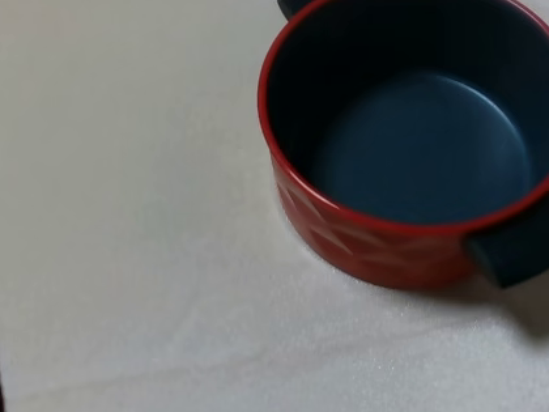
Give a pixel on the red pot, and its distance along the optical axis in millimetres. (Use 'missing' if it's out of view.)
(422, 123), 424 mm
Depth of the spot at (225, 373) from the viewer in millimetres?
roughly 369 mm
